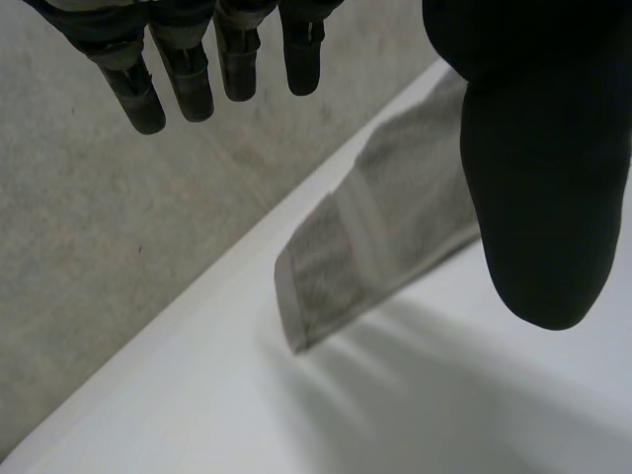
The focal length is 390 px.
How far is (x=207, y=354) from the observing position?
0.388 m

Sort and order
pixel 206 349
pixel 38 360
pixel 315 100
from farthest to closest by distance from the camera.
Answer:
1. pixel 315 100
2. pixel 38 360
3. pixel 206 349

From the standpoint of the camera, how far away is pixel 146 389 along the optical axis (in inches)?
16.29

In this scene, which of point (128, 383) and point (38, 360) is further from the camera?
point (38, 360)

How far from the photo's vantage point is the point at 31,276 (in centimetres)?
56.8

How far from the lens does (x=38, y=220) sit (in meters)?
0.567

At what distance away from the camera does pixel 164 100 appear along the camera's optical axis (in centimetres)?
63.2

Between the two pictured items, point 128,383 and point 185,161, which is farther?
point 185,161

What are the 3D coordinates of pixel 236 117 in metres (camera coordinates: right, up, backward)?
(-0.143, 0.219, -0.686)

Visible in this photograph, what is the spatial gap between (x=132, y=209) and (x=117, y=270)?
100mm

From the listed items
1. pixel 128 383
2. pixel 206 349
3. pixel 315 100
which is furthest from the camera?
pixel 315 100

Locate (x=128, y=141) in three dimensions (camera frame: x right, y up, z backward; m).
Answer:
(-0.299, 0.157, -0.614)

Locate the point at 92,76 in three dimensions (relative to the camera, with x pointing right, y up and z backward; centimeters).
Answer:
(-34.3, 25.0, -58.7)

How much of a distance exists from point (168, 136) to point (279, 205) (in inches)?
8.71

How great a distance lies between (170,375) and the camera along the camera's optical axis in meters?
0.404

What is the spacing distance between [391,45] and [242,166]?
423 mm

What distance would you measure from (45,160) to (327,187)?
16.57 inches

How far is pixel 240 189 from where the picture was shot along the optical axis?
69.7 centimetres

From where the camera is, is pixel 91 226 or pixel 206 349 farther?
pixel 91 226

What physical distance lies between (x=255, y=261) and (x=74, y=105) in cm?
36.7

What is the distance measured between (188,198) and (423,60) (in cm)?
59.4

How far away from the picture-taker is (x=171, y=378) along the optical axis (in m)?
0.396

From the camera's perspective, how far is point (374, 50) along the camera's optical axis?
0.801 meters
